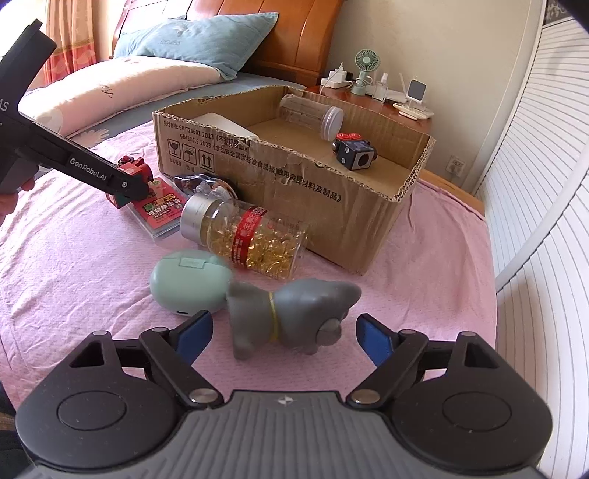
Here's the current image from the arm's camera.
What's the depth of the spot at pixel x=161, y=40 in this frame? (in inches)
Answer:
35.1
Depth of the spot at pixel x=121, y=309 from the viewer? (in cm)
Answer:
16.7
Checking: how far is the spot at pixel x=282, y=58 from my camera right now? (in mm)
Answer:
978
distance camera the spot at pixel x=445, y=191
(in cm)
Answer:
34.7
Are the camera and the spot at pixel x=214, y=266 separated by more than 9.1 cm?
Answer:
Yes.
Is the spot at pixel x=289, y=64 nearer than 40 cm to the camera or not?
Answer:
No.
